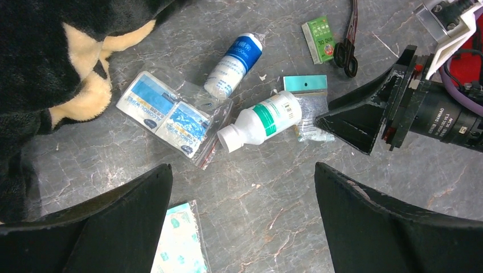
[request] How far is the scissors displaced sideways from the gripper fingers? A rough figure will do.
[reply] Probably 15 centimetres right.
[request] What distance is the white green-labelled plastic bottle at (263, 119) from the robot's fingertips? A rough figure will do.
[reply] approx 14 centimetres
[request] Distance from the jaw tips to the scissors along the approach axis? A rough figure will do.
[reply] The scissors is 23 centimetres ahead.
